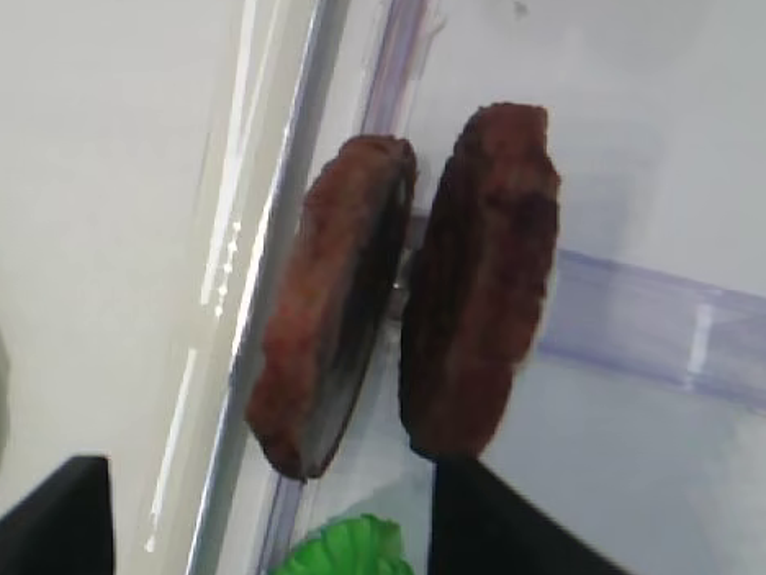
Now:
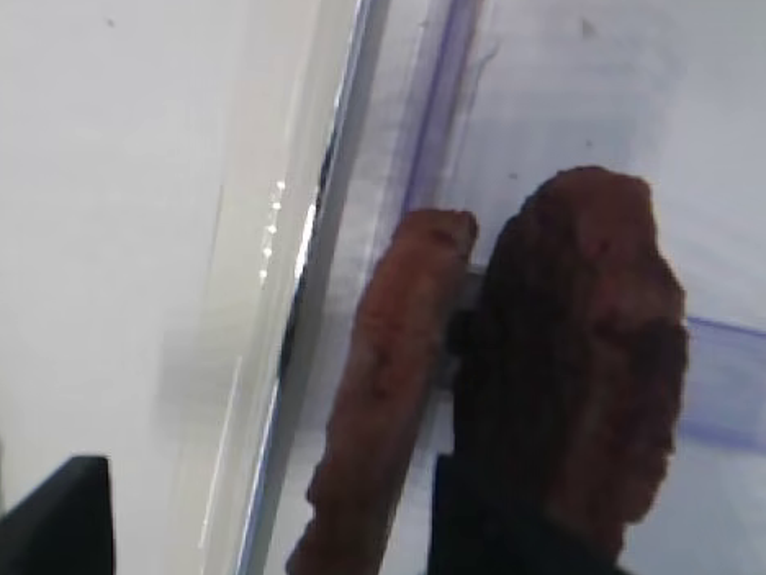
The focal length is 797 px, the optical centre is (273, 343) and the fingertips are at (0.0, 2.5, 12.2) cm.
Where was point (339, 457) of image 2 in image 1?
[285, 308]
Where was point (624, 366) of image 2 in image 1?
[507, 228]
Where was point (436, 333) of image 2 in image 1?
[365, 210]
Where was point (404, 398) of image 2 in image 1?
[338, 256]
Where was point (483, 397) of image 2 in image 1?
[421, 309]
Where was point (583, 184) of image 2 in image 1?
[494, 113]
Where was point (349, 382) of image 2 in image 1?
[295, 250]
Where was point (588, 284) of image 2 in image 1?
[486, 174]
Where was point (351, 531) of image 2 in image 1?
[293, 368]
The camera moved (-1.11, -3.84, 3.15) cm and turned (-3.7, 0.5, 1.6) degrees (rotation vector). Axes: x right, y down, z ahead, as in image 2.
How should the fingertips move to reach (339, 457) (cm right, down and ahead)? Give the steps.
Match in image 1: (285, 308)
Lens distortion: small
Without the rotation = (285, 308) rotated by (3.7, -0.5, -1.6) degrees = (276, 256)
Disparity in y = 256 - 457 = -201 px
Pixels from centre = 256 - 343 = -87 px
Depth = (focal length * move down - pixels from centre * move ahead) / disparity = (797 * (-3.84) - (-87) * 3.15) / (-201) = (-3060.48 - (-274.05)) / (-201) = -2786.43 / (-201) = 13.9 cm
Right of the camera = (x - centre x) * depth / focal length = (339 - 273) * 13.9 / 797 = 1.2 cm
Down from the camera = (y - centre y) * depth / focal length = (457 - 343) * 13.9 / 797 = 2.0 cm
From the fingertips = (right, down, depth) - fingertips = (1.2, 2.0, 13.9) - (0.0, 2.5, 12.2) = (1.2, -0.5, 1.7) cm
Between the fingers? no
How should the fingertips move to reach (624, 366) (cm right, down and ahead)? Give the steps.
Match in image 1: (507, 228)
Lens distortion: small
Without the rotation = (507, 228) rotated by (3.7, -0.5, -1.6) degrees = (498, 169)
Disparity in y = 169 - 366 = -197 px
Pixels from centre = 169 - 343 = -174 px
Depth = (focal length * move down - pixels from centre * move ahead) / disparity = (797 * (-3.84) - (-174) * 3.15) / (-197) = (-3060.48 - (-548.1)) / (-197) = -2512.38 / (-197) = 12.8 cm
Right of the camera = (x - centre x) * depth / focal length = (624 - 273) * 12.8 / 797 = 5.6 cm
Down from the camera = (y - centre y) * depth / focal length = (366 - 343) * 12.8 / 797 = 0.4 cm
From the fingertips = (right, down, depth) - fingertips = (5.6, 0.4, 12.8) - (0.0, 2.5, 12.2) = (5.6, -2.1, 0.6) cm
Between the fingers? no
